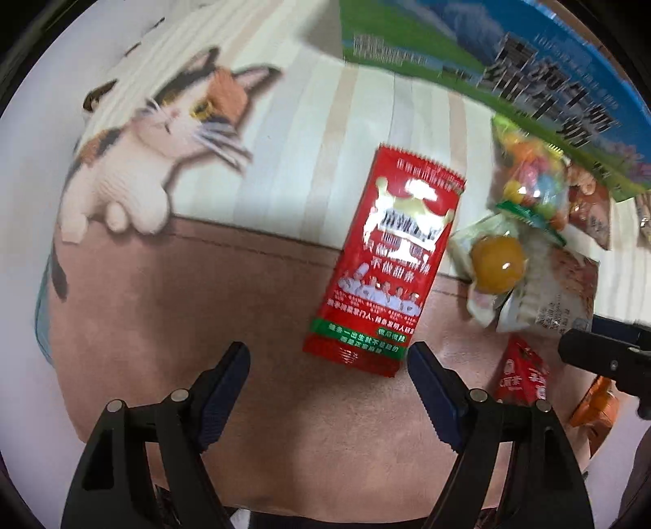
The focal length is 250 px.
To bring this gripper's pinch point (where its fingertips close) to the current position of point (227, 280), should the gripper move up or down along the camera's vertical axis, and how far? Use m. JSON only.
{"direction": "up", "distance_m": 0.034}

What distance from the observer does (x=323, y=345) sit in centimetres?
13.4

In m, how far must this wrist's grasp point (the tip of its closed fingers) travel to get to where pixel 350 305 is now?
0.024

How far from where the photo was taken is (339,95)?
13.2 cm

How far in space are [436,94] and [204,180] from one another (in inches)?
6.94

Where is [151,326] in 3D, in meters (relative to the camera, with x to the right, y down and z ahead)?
(-0.123, 0.033, 0.136)

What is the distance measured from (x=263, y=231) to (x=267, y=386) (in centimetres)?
9.3

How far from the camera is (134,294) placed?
0.452 ft

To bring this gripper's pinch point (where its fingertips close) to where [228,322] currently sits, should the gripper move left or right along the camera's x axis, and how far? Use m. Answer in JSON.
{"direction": "left", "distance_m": 0.060}

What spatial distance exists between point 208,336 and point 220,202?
0.082 meters

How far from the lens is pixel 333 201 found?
0.136 meters

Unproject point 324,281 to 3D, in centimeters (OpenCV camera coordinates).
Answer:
(-0.3, 0.1, 13.9)

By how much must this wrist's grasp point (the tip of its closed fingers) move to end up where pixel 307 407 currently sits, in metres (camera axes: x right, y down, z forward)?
(-0.013, 0.044, 0.006)

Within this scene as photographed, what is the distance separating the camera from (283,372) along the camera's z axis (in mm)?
137

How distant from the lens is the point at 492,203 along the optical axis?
0.437ft

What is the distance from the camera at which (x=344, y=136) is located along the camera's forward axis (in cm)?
13.4

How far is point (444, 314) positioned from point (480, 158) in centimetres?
11.1

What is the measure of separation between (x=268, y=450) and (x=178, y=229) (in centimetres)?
16.0

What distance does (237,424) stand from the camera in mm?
136

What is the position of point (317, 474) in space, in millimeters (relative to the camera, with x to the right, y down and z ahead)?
(-9, 138, 134)

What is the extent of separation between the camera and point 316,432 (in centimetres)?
13.5

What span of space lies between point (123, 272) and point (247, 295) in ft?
0.357
